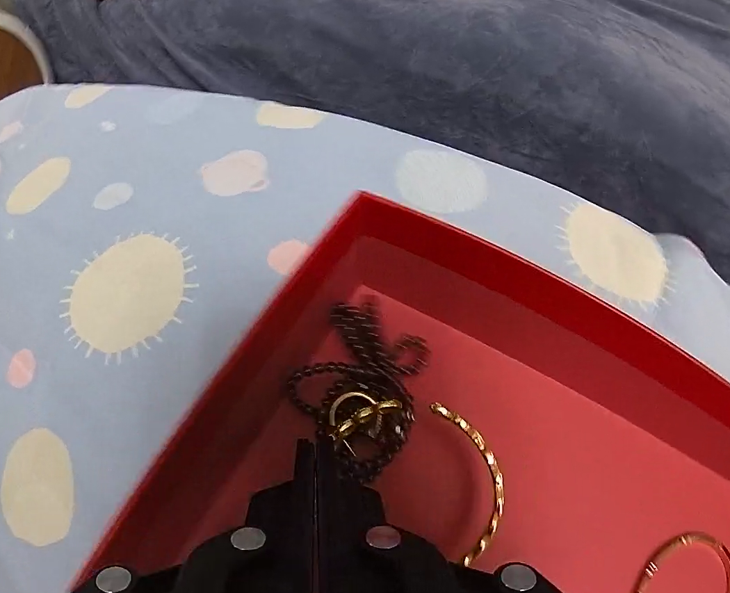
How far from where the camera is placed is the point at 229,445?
0.388 feet

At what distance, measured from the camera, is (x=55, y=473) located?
12.4 centimetres

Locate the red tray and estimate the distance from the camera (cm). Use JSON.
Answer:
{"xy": [576, 297], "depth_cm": 12.2}

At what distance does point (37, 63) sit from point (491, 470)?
3.786 ft

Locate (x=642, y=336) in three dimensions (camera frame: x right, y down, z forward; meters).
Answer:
(0.089, 0.010, 0.117)

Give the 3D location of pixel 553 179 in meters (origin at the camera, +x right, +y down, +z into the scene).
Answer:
(0.282, -0.180, 0.585)

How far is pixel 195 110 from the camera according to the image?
24.8 centimetres

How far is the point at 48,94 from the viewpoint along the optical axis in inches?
11.47

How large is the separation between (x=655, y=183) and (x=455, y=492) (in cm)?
58.2

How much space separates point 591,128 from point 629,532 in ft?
1.76

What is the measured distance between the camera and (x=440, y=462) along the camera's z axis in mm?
133

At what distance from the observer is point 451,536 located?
4.70 inches

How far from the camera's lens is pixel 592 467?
130 millimetres

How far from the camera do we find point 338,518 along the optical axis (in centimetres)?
8.2

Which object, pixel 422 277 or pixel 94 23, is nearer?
pixel 422 277

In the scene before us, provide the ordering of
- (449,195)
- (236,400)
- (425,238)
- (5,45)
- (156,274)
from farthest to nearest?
(5,45) → (449,195) → (156,274) → (425,238) → (236,400)

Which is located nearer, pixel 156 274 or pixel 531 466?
pixel 531 466

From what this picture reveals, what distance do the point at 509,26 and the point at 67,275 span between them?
1.919ft

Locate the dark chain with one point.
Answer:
(364, 367)
